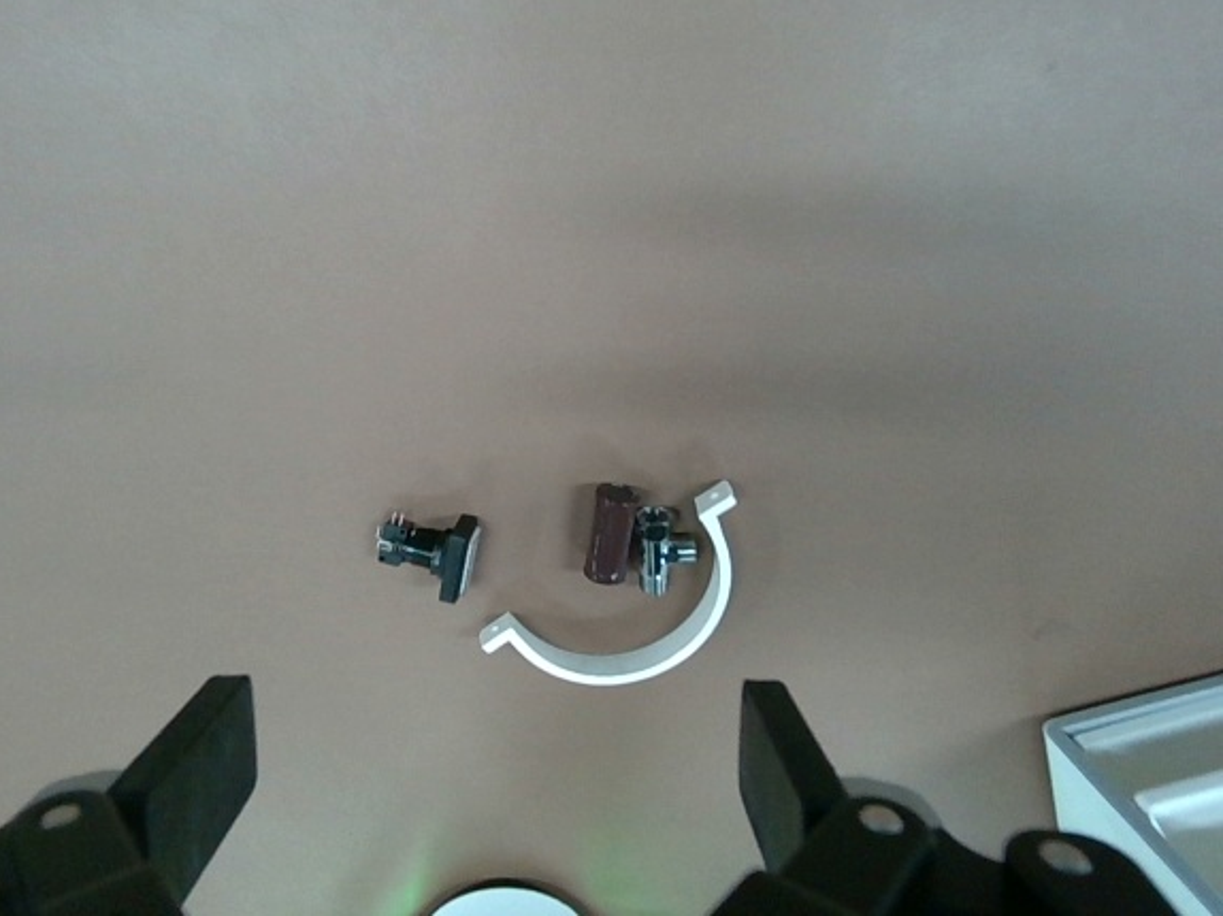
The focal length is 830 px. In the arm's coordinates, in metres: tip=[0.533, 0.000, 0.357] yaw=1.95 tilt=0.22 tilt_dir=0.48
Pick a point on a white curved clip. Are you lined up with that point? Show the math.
White curved clip: pixel (586, 669)
Spot straight below the gripper: (516, 338)
Error right in the picture ≈ 0.041 m
Error up in the picture ≈ -0.235 m
Picture right, in the arm's axes = (cos(yaw), sin(yaw)) = (cos(1.95), sin(1.95)) = (-0.370, 0.929)
Picture up, in the arm's axes = (-sin(yaw), cos(yaw)) = (-0.929, -0.370)
Move = error right · picture right + error up · picture up = 0.041 · (-0.370, 0.929) + (-0.235) · (-0.929, -0.370) = (0.203, 0.125) m
Target = tip + move = (0.533, 0.000) + (0.203, 0.125) = (0.736, 0.125) m
Length of the move = √(0.203² + 0.125²) = 0.238 m
Lined up (within 0.02 m)? 0.238 ≥ 0.02, so no
